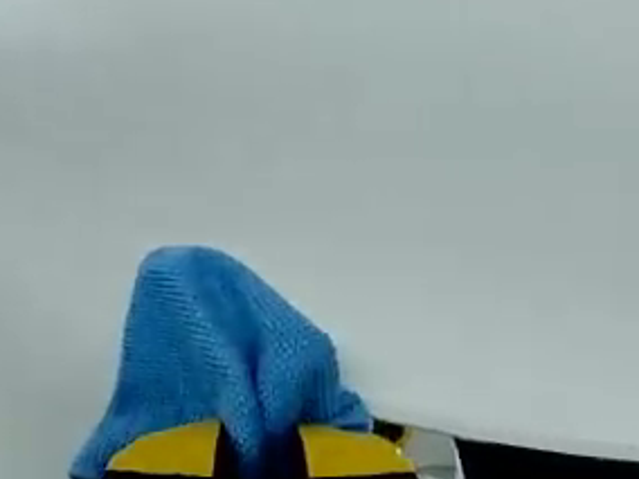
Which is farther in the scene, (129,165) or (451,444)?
(129,165)

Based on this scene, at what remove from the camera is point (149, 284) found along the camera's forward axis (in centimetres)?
12.4

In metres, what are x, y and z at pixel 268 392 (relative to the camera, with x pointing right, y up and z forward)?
(-0.011, -0.036, 0.107)

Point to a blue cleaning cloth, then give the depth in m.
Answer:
(228, 349), 0.114 m

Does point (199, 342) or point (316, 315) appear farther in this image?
point (316, 315)

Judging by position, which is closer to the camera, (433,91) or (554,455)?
(554,455)

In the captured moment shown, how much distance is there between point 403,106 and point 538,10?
0.097 meters

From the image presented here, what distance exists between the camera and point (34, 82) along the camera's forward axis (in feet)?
0.733

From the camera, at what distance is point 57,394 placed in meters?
0.151

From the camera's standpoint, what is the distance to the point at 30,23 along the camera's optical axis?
0.250m

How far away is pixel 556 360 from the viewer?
0.137 meters

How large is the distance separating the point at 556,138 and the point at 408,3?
96 millimetres

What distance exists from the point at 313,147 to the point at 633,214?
0.422 feet

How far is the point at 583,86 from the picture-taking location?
6.93 inches

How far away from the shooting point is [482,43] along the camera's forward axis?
19.1cm

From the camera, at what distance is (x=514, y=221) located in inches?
6.20

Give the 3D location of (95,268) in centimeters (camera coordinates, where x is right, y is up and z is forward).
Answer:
(-8.7, -1.2, 17.0)

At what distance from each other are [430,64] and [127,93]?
5.57 inches
